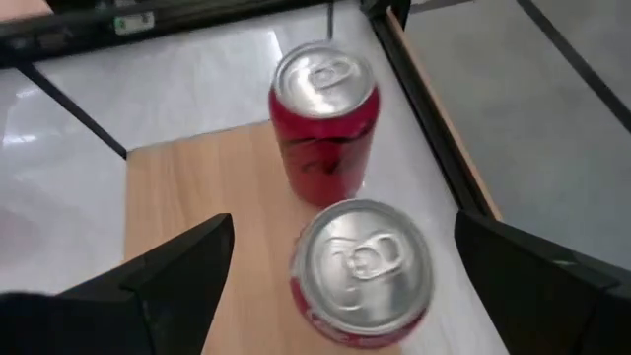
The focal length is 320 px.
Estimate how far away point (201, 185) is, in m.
0.290
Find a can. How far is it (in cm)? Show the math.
Pixel: (360, 281)
Edge pixels: (291, 273), (432, 273)
Apparent size = 432 - 291 = 141 px
Actual size: about 5.8 cm
Depth = focal length * actual size / apparent size = 320 * 5.8 / 141 = 13.2 cm
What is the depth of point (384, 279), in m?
0.128
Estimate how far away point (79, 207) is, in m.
0.334
